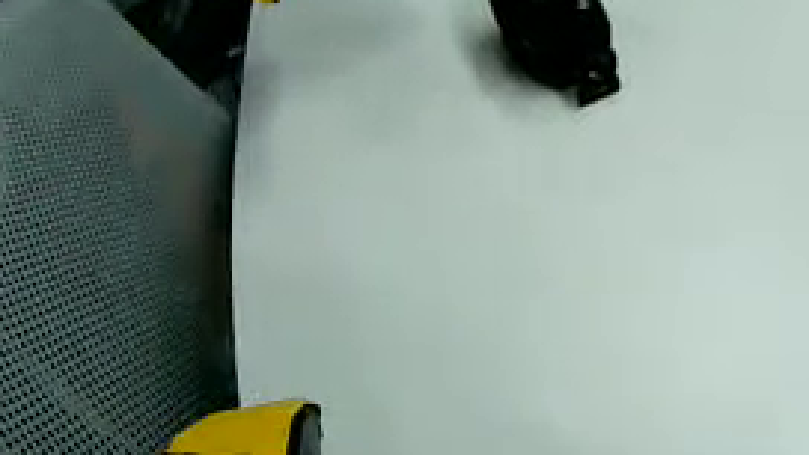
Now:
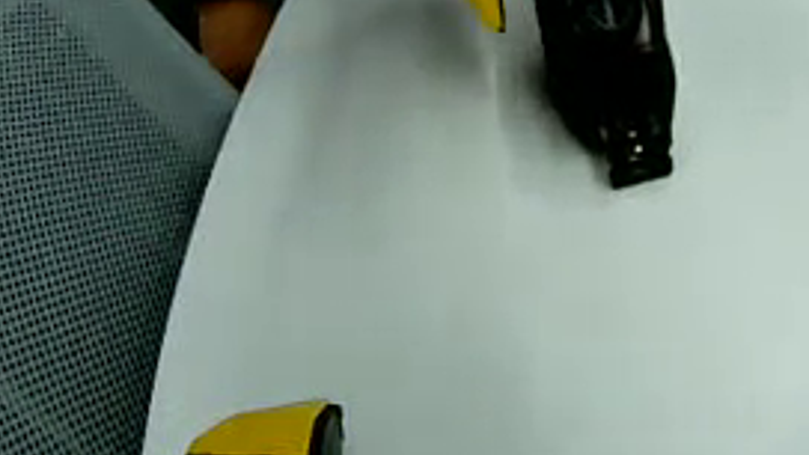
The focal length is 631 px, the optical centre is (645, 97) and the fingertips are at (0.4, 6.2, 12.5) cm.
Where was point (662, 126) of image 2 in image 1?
[610, 66]
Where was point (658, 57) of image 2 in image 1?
[595, 12]
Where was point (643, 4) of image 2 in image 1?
out of view
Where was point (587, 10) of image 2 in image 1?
out of view
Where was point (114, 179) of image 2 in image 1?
[146, 198]
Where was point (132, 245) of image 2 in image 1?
[170, 255]
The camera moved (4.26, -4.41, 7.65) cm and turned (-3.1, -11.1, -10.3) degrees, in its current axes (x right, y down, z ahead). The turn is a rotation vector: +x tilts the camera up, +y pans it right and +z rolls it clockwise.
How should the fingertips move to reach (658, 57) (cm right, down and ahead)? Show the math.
Same point in image 1: (595, 12)
Lens distortion: small
With the camera's turn undone = (595, 12) rotated by (3.1, 11.1, 10.3) degrees = (737, -20)
Parallax in x = 737 - 658 = 79 px
Pixels from centre = 737 - 645 = 92 px
Depth = (focal length * move right - pixels from centre * move ahead) / parallax = (631 * 4.26 - 92 * 7.65) / 79 = (2688.06 - 703.8) / 79 = 1984.26 / 79 = 25.1 cm
Right of the camera = (x - centre x) * depth / focal length = (658 - 645) * 25.1 / 631 = 0.5 cm
Down from the camera = (y - centre y) * depth / focal length = (57 - 97) * 25.1 / 631 = -1.6 cm
From the fingertips = (right, down, depth) - fingertips = (0.5, -1.6, 25.1) - (0.4, 6.2, 12.5) = (0.1, -7.8, 12.6) cm
Between the fingers? no
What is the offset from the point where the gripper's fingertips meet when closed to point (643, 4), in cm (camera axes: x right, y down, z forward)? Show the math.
Same point in image 1: out of view, so can't triangulate
Depth by eye ~ 23.4 cm
Right of the camera = (x - centre x) * depth / focal length = (643 - 645) * 23.4 / 631 = -0.1 cm
Down from the camera = (y - centre y) * depth / focal length = (4 - 97) * 23.4 / 631 = -3.4 cm
From the fingertips = (right, down, depth) - fingertips = (-0.1, -3.4, 23.4) - (0.4, 6.2, 12.5) = (-0.5, -9.6, 10.9) cm
Between the fingers? no
